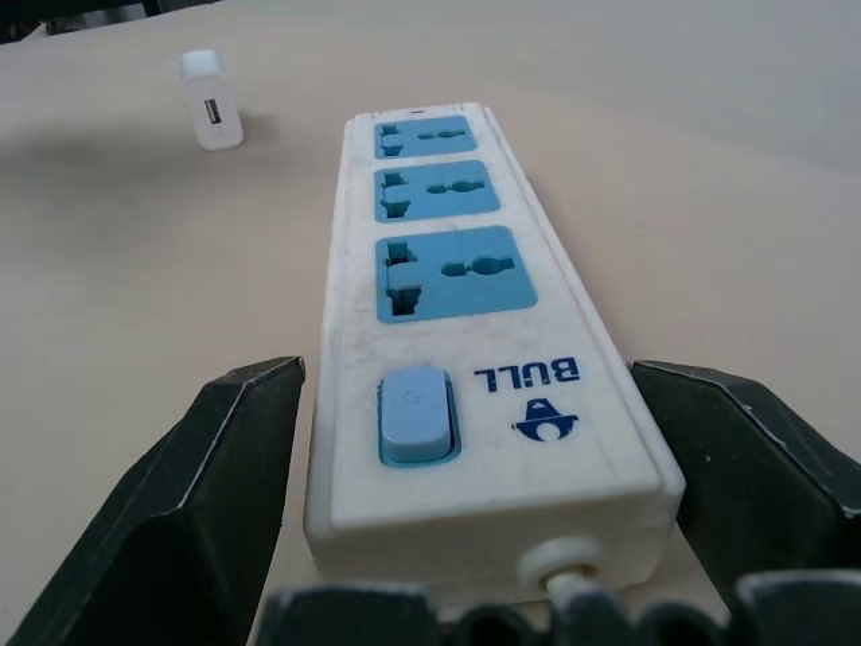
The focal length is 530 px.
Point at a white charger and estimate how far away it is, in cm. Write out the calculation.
Location: (207, 119)
Edge pixels: (198, 51), (223, 149)
Size in pixels = √((223 − 198)² + (149 − 51)²) = 101 px
Physical size ≈ 4.5 cm
Depth = focal length × physical size / size in pixels = 530 × 4.5 / 101 = 23.6 cm
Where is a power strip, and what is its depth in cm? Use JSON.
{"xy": [458, 337], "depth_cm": 9.6}
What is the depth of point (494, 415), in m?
0.084
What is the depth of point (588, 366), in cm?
9.0
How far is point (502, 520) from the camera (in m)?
0.074
